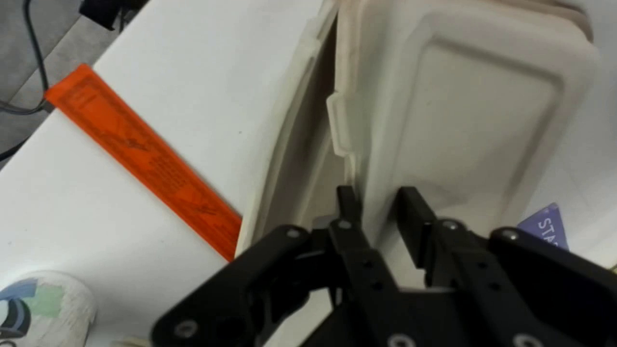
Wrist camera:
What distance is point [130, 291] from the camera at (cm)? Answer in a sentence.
Measured from the camera, point [130, 291] is 26.8 cm away.
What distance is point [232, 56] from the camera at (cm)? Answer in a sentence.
Measured from the camera, point [232, 56] is 20.7 cm away.
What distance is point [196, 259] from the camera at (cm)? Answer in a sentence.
Measured from the camera, point [196, 259] is 26.5 cm away.
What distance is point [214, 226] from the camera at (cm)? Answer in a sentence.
Measured from the camera, point [214, 226] is 24.8 cm away.
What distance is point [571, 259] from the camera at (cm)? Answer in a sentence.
Measured from the camera, point [571, 259] is 10.7 cm away.
